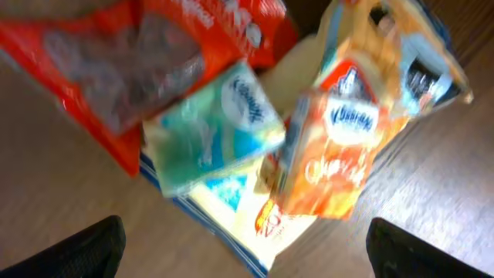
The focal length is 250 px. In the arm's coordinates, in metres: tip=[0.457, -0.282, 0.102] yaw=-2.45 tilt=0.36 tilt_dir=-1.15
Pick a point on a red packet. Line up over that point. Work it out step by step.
Red packet: at (116, 62)
Where the gripper would land: (234, 182)
Error right in the picture: about -0.066 m
Error up in the picture: about 0.072 m
Picture right, in the arm's axes = (cos(yaw), sin(yaw)) = (cos(-2.45), sin(-2.45)) = (-0.770, -0.638)
Picture up, in the arm's axes = (-sin(yaw), cos(yaw)) = (0.638, -0.770)
Move = error right * picture right + error up * picture up = -0.066 * (-0.770, -0.638) + 0.072 * (0.638, -0.770) = (0.097, -0.013) m
Goal = tip + move = (0.457, -0.282) + (0.097, -0.013) = (0.554, -0.295) m
Distance to move = sqrt(0.097^2 + (-0.013)^2) = 0.098 m
Lined up to begin with (within 0.02 m)? 0.098 >= 0.02, so no
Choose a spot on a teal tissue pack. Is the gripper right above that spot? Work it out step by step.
Teal tissue pack: at (216, 123)
Where the gripper would land: (234, 182)
Error right in the picture: about -0.012 m
Error up in the picture: about 0.039 m
Picture right, in the arm's axes = (cos(yaw), sin(yaw)) = (cos(-2.45), sin(-2.45)) = (-0.770, -0.638)
Picture up, in the arm's axes = (-sin(yaw), cos(yaw)) = (0.638, -0.770)
Move = error right * picture right + error up * picture up = -0.012 * (-0.770, -0.638) + 0.039 * (0.638, -0.770) = (0.034, -0.022) m
Goal = tip + move = (0.457, -0.282) + (0.034, -0.022) = (0.491, -0.304) m
Distance to move = sqrt(0.034^2 + (-0.022)^2) = 0.040 m
Lined up (within 0.02 m)? 0.040 >= 0.02, so no
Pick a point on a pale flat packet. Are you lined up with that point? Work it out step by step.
Pale flat packet: at (255, 212)
Where the gripper would land: (234, 182)
Error right in the picture: about 0.016 m
Error up in the picture: about -0.023 m
Picture right, in the arm's axes = (cos(yaw), sin(yaw)) = (cos(-2.45), sin(-2.45)) = (-0.770, -0.638)
Picture up, in the arm's axes = (-sin(yaw), cos(yaw)) = (0.638, -0.770)
Move = error right * picture right + error up * picture up = 0.016 * (-0.770, -0.638) + (-0.023) * (0.638, -0.770) = (-0.027, 0.008) m
Goal = tip + move = (0.457, -0.282) + (-0.027, 0.008) = (0.430, -0.274) m
Distance to move = sqrt((-0.027)^2 + 0.008^2) = 0.028 m
Lined up (within 0.02 m)? 0.028 >= 0.02, so no
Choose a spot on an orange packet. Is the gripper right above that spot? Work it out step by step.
Orange packet: at (339, 147)
Where the gripper would land: (234, 182)
Error right in the picture: about 0.059 m
Error up in the picture: about 0.027 m
Picture right, in the arm's axes = (cos(yaw), sin(yaw)) = (cos(-2.45), sin(-2.45)) = (-0.770, -0.638)
Picture up, in the arm's axes = (-sin(yaw), cos(yaw)) = (0.638, -0.770)
Move = error right * picture right + error up * picture up = 0.059 * (-0.770, -0.638) + 0.027 * (0.638, -0.770) = (-0.028, -0.058) m
Goal = tip + move = (0.457, -0.282) + (-0.028, -0.058) = (0.429, -0.340) m
Distance to move = sqrt((-0.028)^2 + (-0.058)^2) = 0.064 m
Lined up (within 0.02 m)? 0.064 >= 0.02, so no
